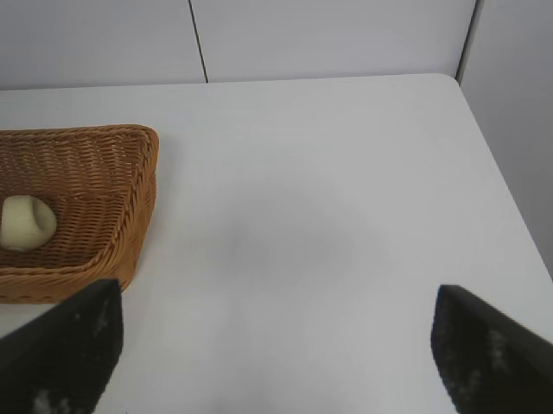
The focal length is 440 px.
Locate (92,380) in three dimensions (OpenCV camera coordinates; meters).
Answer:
(-0.044, 0.043, 0.103)

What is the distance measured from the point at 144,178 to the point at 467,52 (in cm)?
49.6

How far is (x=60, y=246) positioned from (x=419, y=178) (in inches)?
15.57

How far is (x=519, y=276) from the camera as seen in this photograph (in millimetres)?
417

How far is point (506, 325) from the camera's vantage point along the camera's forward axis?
3.78 inches

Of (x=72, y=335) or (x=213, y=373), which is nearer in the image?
(x=72, y=335)

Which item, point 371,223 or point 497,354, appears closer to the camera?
point 497,354

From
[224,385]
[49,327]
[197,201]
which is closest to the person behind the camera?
[49,327]

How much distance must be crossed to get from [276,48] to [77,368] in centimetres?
61.4

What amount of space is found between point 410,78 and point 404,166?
193mm

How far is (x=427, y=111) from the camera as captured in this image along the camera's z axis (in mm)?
596

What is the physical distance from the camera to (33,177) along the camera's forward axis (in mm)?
503

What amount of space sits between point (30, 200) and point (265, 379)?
0.958 ft

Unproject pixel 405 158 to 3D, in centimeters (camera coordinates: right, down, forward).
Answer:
(14.9, -4.7, 53.4)

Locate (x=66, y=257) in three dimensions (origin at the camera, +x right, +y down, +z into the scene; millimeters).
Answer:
(-216, 61, 448)

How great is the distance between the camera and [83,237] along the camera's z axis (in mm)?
466

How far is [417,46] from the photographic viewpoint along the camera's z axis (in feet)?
2.127

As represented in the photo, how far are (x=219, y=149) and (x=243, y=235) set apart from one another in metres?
0.142

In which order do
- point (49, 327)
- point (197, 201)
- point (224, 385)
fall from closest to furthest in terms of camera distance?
point (49, 327) < point (224, 385) < point (197, 201)

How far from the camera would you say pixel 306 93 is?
0.636m

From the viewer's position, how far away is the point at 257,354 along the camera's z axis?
0.374m

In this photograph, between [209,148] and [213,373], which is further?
[209,148]

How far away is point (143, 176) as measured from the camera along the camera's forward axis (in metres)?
0.436
